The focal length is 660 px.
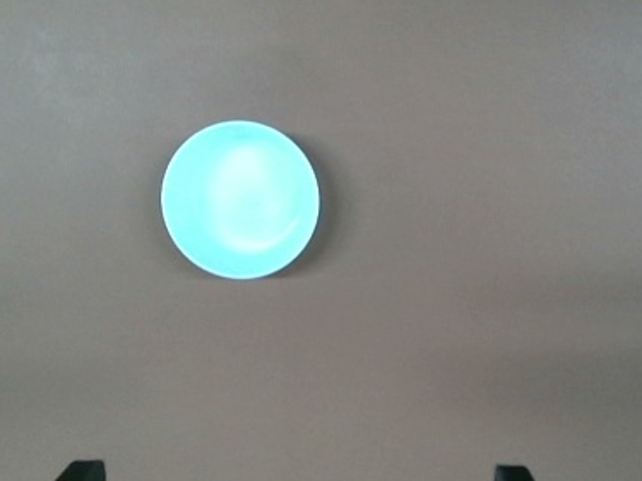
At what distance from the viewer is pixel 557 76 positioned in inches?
20.42

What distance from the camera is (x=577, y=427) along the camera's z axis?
554 mm

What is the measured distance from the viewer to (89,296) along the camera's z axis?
1.859 feet

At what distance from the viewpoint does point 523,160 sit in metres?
0.53

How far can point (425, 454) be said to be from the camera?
1.853 ft

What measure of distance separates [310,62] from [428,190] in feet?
0.46

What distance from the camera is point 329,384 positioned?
0.56 meters

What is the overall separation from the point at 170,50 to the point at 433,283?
28.5 centimetres

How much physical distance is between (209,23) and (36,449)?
39.4 centimetres

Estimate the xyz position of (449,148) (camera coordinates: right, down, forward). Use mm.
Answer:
(104, -75, 532)

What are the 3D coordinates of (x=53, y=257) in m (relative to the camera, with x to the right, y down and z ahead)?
(-0.223, 0.014, 0.564)

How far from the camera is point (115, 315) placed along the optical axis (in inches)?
22.33

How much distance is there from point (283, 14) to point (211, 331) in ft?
0.87

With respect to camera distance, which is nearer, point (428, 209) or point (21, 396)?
point (428, 209)

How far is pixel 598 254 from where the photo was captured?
535 millimetres

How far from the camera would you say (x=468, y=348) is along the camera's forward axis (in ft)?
1.81

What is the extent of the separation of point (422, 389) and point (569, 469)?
0.479 ft

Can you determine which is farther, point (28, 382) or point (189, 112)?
point (28, 382)

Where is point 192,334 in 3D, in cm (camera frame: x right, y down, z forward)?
(-10.8, 8.0, 56.5)

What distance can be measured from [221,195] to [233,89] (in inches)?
3.39

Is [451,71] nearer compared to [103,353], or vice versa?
[451,71]
